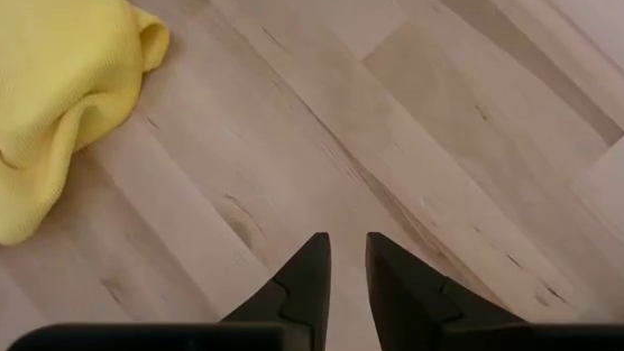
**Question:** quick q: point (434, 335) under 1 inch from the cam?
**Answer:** no

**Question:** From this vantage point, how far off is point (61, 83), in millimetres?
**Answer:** 220 millimetres

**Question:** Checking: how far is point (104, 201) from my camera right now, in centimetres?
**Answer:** 25.2 centimetres

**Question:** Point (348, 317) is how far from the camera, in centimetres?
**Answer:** 23.5 centimetres

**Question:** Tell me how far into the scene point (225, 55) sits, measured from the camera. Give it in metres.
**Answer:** 0.255 metres

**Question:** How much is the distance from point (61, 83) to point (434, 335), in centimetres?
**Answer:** 24.9 centimetres

